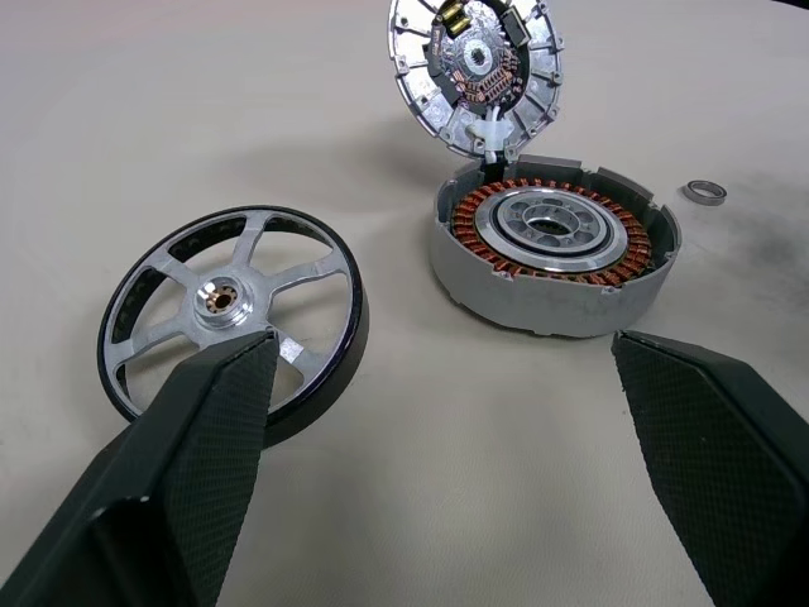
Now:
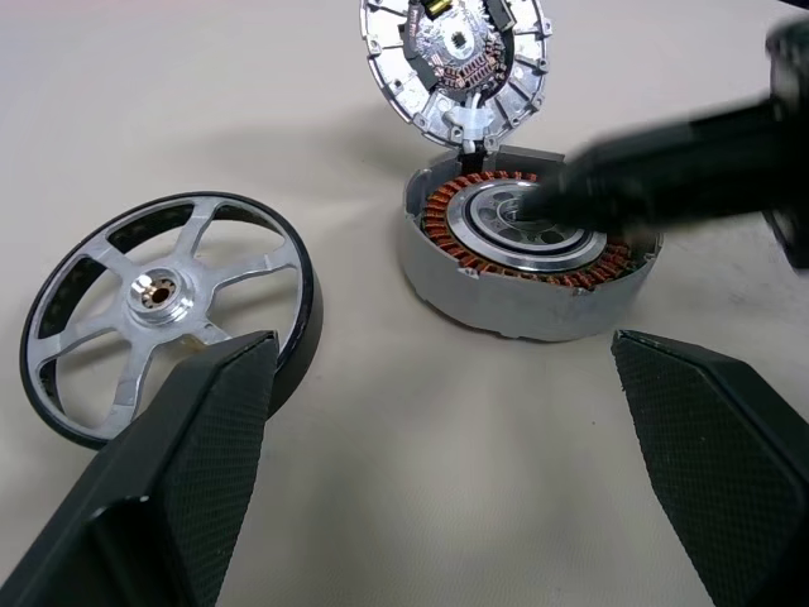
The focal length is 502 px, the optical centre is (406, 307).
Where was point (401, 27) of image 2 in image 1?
[425, 47]
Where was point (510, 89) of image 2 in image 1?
[526, 101]
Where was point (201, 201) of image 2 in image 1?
[252, 214]
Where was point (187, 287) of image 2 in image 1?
[247, 293]
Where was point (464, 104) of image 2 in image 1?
[485, 117]
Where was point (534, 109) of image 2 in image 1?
[549, 119]
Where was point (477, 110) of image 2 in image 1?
[497, 122]
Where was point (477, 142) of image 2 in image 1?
[498, 152]
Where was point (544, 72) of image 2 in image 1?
[558, 84]
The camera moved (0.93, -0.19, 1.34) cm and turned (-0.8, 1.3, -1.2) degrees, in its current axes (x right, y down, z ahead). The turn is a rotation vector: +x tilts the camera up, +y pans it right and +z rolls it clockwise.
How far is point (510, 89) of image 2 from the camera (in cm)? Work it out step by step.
In image 1: (526, 101)
Lens distortion: small
Corrected for the turn = (526, 101) rotated by (0.8, -1.3, 1.2) degrees = (519, 96)
Shift in x = 519 - 510 = 9 px, too small to triangulate
Depth by eye ~ 21.7 cm
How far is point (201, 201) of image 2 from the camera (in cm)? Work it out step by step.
In image 1: (252, 214)
Lens distortion: small
Corrected for the turn = (252, 214) rotated by (0.8, -1.3, 1.2) degrees = (241, 203)
Shift in x = 241 - 201 = 40 px
Pixels from centre = 241 - 406 = -165 px
Depth = (focal length * move right - pixels from centre * move ahead) / shift = (502 * 0.93 - (-165) * 1.34) / 40 = (466.86 - (-221.1)) / 40 = 687.96 / 40 = 17.2 cm
